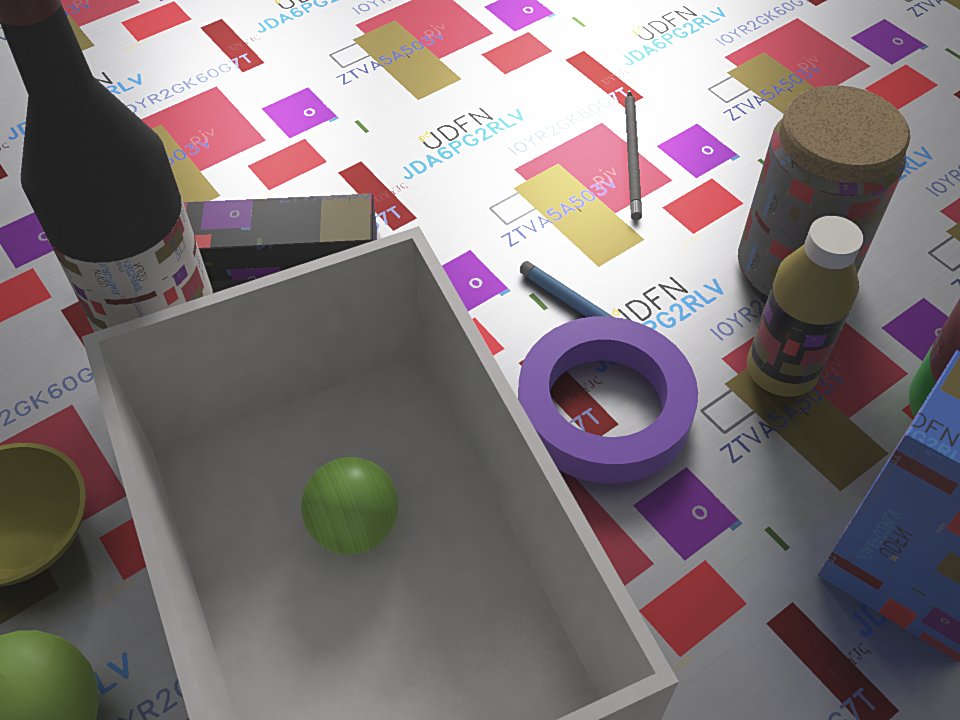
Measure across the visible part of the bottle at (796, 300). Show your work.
Real span ~ 4.7 cm
Edge pixels: (771, 289), (844, 321)
Span in pixels = sqrt((844 - 771)**2 + (321 - 289)**2) = 80 px
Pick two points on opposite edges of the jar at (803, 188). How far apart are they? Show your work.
Real span ~ 8.1 cm
Edge pixels: (760, 176), (884, 212)
Span in pixels = sqrt((884 - 760)**2 + (212 - 176)**2) = 129 px
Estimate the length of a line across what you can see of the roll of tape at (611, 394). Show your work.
Real span ~ 11.7 cm
Edge pixels: (570, 322), (655, 472)
Span in pixels = sqrt((655 - 570)**2 + (472 - 322)**2) = 172 px
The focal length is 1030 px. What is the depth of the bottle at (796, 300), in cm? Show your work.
Depth = focal length * real span / span in pixels = 1030 * 4.7 / 80 = 60.5 cm
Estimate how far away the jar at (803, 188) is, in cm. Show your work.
Depth = focal length * real span / span in pixels = 1030 * 8.1 / 129 = 64.7 cm
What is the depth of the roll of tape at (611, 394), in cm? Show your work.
Depth = focal length * real span / span in pixels = 1030 * 11.7 / 172 = 70.1 cm
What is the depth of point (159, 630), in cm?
59.0
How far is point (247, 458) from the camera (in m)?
0.654
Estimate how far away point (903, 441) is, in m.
0.485
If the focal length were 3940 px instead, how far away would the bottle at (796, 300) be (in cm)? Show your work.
Depth = focal length * real span / span in pixels = 3940 * 4.7 / 80 = 231.5 cm
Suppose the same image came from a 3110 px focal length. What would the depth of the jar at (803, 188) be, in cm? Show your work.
Depth = focal length * real span / span in pixels = 3110 * 8.1 / 129 = 195.3 cm
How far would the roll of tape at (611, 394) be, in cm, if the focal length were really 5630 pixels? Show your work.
Depth = focal length * real span / span in pixels = 5630 * 11.7 / 172 = 383.0 cm
